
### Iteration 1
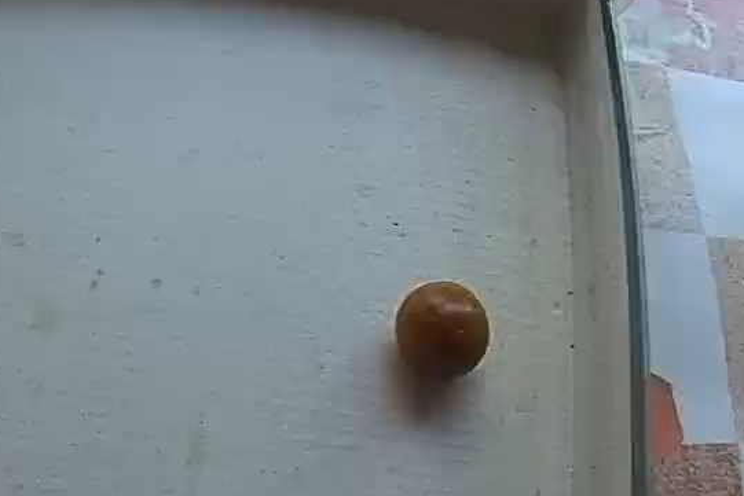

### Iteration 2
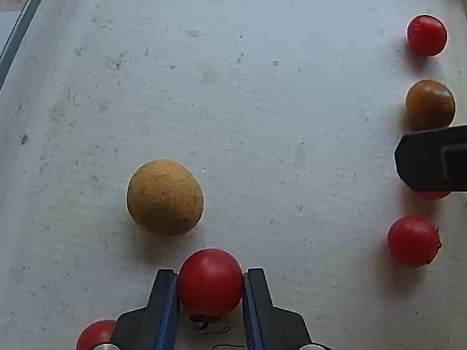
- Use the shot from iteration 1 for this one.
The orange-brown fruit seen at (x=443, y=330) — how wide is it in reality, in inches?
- 0.9 inches
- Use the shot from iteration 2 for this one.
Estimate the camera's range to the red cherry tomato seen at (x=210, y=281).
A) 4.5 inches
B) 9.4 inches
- A
